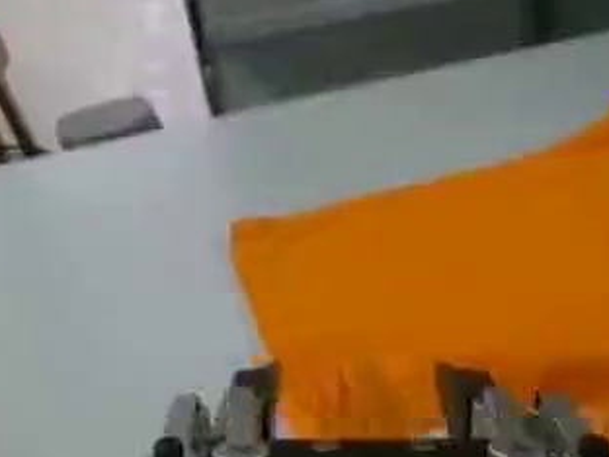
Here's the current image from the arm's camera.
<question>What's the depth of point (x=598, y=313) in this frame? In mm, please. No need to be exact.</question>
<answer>roughly 328 mm</answer>
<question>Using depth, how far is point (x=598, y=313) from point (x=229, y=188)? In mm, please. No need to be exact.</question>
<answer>roughly 308 mm</answer>
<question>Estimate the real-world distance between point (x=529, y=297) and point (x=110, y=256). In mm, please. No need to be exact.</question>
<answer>roughly 290 mm</answer>
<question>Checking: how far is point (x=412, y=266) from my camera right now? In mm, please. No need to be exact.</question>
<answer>roughly 395 mm</answer>
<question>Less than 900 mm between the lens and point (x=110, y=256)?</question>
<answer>yes</answer>
